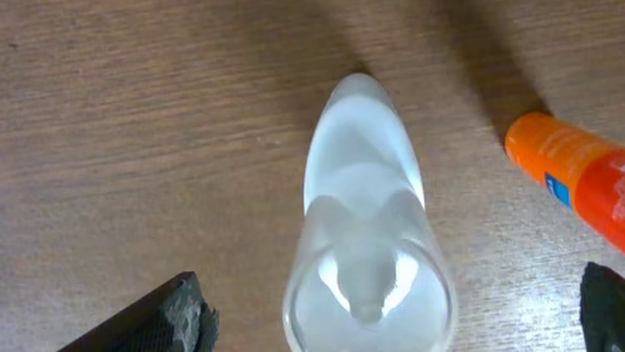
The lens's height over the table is 21 cm.
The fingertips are 12 cm off the table.
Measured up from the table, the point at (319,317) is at 14 cm.
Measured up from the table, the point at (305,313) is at 14 cm.
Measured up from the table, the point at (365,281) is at 13 cm.
